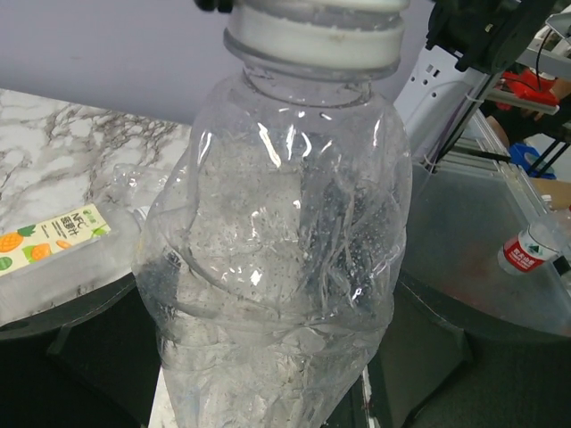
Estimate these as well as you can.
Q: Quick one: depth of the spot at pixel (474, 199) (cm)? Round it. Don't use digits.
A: Seventy-nine centimetres
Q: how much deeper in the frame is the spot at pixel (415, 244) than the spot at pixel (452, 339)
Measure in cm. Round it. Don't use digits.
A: Fifty-eight centimetres
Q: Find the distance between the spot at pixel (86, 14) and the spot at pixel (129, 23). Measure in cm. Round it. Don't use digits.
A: Eight centimetres
